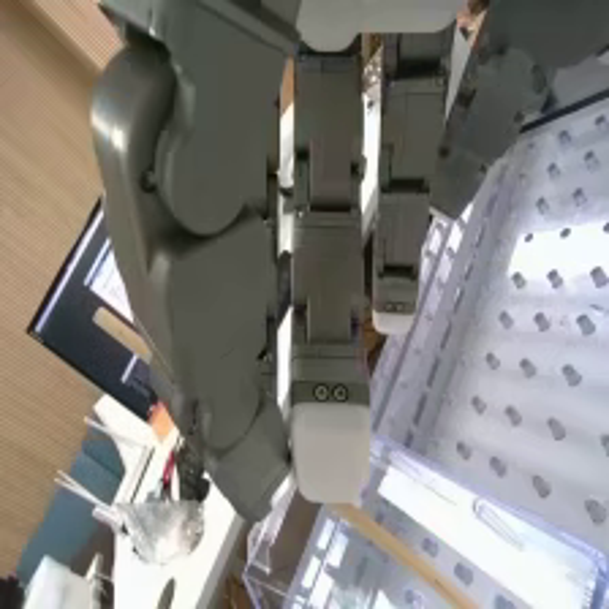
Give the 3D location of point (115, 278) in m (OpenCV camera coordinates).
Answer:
(-0.445, -0.042, 0.856)

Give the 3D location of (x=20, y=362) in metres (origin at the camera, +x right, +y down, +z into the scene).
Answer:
(-1.620, 0.254, 2.077)

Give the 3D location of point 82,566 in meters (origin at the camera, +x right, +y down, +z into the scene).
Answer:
(-0.885, 0.781, 1.449)

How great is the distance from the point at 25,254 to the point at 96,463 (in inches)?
38.88

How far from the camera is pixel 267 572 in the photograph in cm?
25.7

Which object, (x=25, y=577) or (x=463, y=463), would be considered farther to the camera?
(x=25, y=577)

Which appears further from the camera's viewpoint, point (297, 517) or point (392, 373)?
point (392, 373)

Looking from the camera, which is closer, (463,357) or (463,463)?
(463,463)

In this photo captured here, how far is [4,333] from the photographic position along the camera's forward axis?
80.66 inches

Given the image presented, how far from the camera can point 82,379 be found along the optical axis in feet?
7.245

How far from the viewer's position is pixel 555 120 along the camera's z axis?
0.294 m

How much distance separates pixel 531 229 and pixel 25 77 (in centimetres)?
274.6

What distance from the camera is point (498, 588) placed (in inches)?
7.28

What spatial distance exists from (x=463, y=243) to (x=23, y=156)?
258.5 centimetres

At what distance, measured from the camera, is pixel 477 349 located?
0.863 ft

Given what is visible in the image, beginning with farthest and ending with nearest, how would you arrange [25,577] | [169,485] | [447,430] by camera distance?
[25,577]
[169,485]
[447,430]

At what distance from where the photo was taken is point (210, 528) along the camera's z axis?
59.1cm

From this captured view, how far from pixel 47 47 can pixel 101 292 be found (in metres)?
2.037

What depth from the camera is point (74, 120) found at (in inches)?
87.79

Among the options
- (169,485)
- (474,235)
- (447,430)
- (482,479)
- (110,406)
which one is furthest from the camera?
(110,406)

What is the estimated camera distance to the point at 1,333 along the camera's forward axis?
204.5cm

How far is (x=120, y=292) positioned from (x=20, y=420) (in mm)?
1770

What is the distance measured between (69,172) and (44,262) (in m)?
0.428
